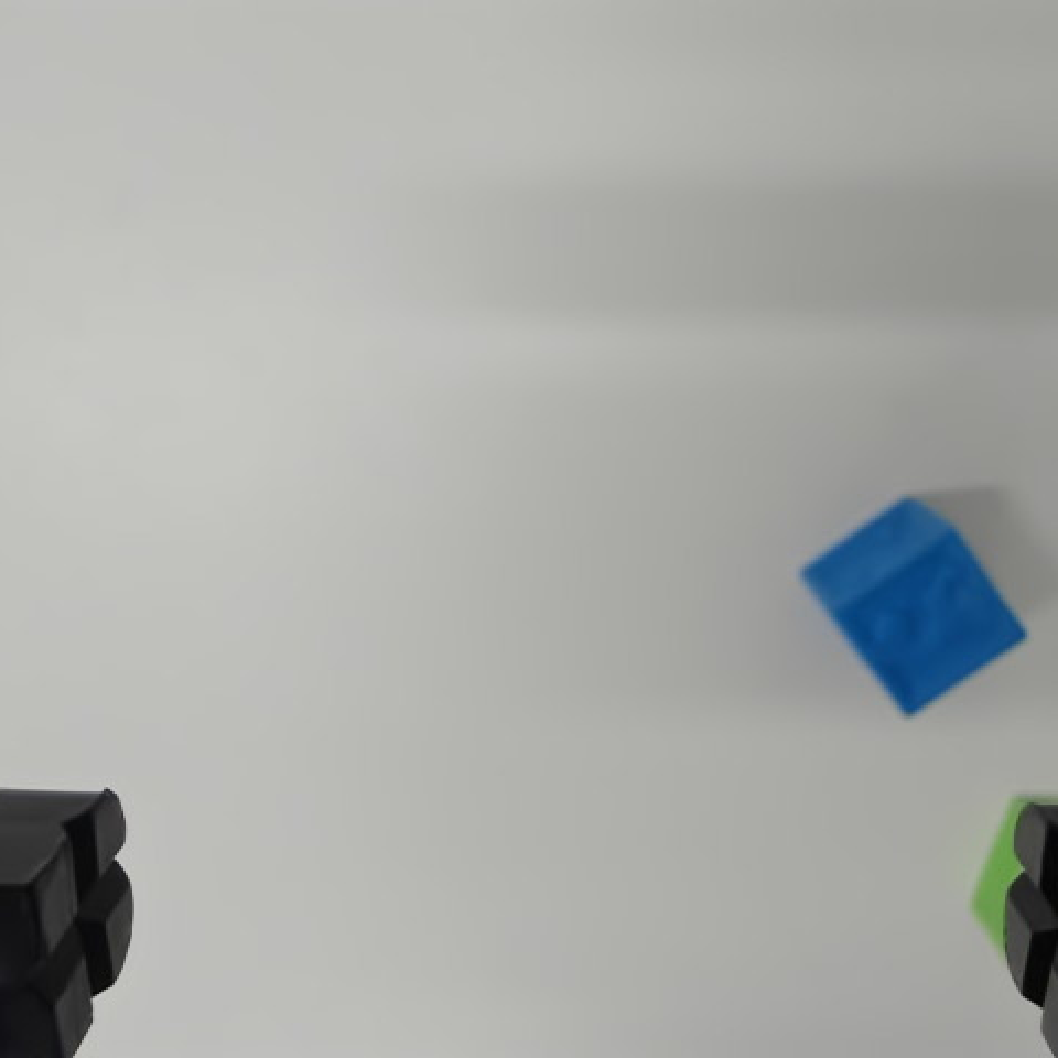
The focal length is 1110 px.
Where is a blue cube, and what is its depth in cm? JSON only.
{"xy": [900, 585], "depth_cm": 41.2}
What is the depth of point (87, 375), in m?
0.43
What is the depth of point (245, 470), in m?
0.45
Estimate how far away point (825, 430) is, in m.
0.45
